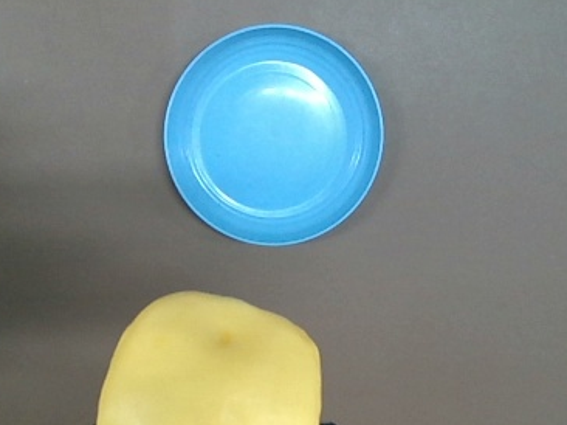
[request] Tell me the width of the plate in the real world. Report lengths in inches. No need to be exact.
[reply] 8 in
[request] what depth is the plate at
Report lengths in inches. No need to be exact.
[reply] 22 in
